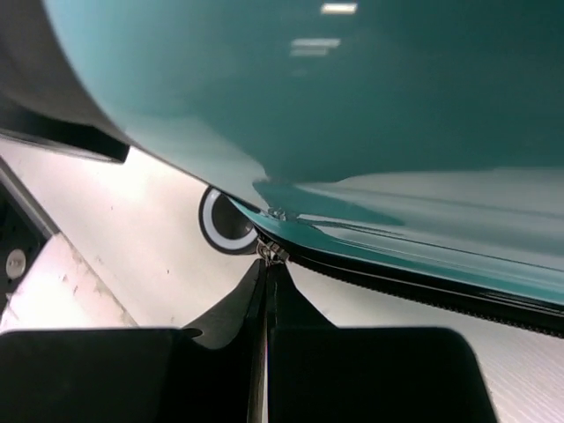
Q: For this image, is the spot at [255, 280] less than 85 mm away from the camera?
A: No
Q: Farther one, the spot at [195, 306] or the spot at [493, 337]? Use a full sentence.
A: Checking the spot at [195, 306] against the spot at [493, 337], the farther from the camera turns out to be the spot at [195, 306].
Q: Please tell me the depth of the spot at [327, 296] as seen from the camera. Use a full sentence.
A: The estimated depth of the spot at [327, 296] from the camera is 244 mm.
Q: From the camera, how far is the spot at [308, 274]? Use a full sentence.
A: Relative to the camera, the spot at [308, 274] sits at a depth of 251 mm.
Q: Tell me the distance from the viewpoint to the spot at [241, 300]. Use a full sentence.
A: The z-distance from the camera to the spot at [241, 300] is 92 mm.
Q: Report the point-to-point distance between the spot at [195, 306] and the spot at [241, 300]. Use a full sentence.
A: The spot at [195, 306] and the spot at [241, 300] are 206 mm apart.
Q: What's the depth of the spot at [129, 315] in this frame? Use a full sentence.
A: Seen from the camera, the spot at [129, 315] lies at a depth of 304 mm.
